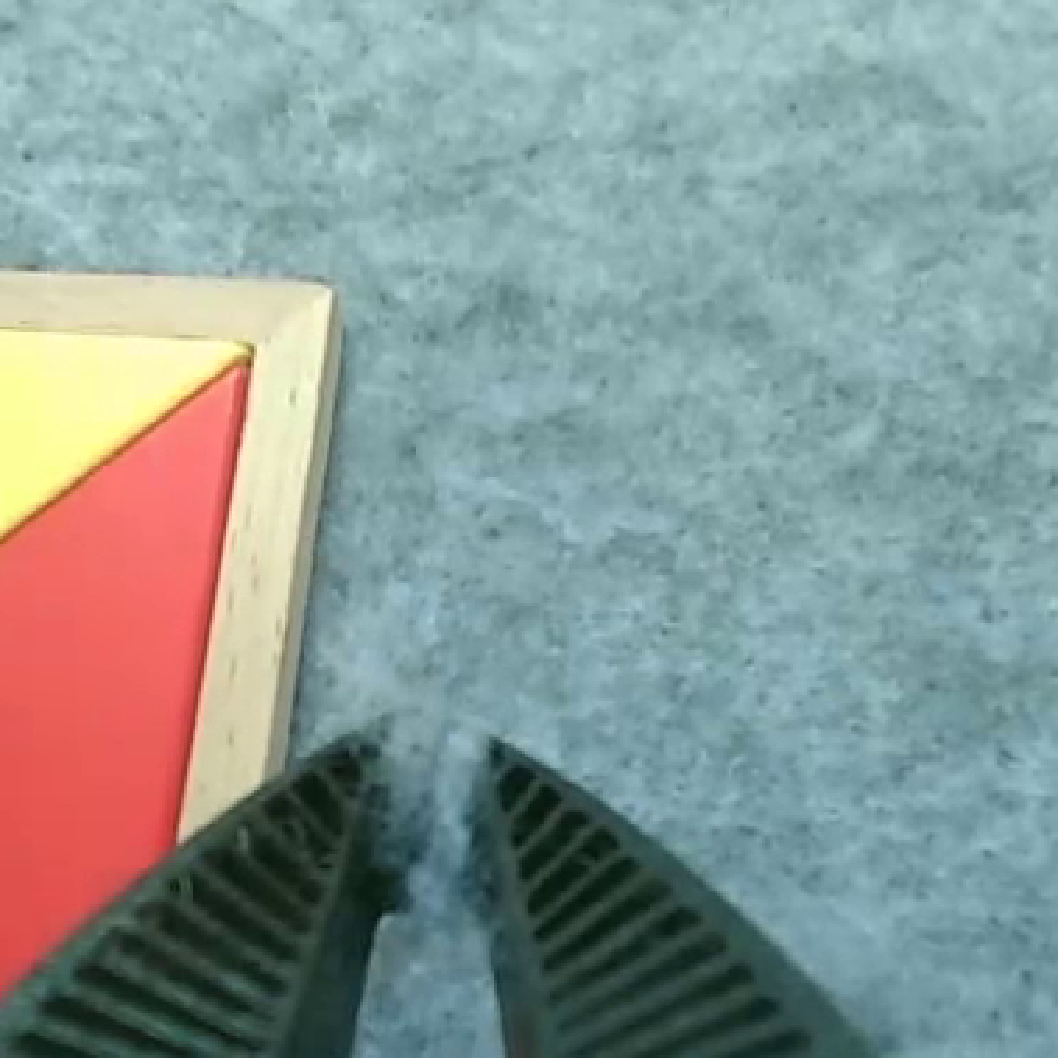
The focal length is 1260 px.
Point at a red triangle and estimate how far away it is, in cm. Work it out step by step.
Pixel: (9, 727)
Edge pixels: (6, 540), (183, 774)
Apparent size = √((183 − 6)² + (774 − 540)²) = 293 px
Physical size ≈ 3.8 cm
Depth = focal length × physical size ÷ apparent size = 1260 × 3.8 ÷ 293 = 16.3 cm
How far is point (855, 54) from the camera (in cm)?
18.7
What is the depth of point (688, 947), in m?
0.096
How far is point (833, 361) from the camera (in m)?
0.171
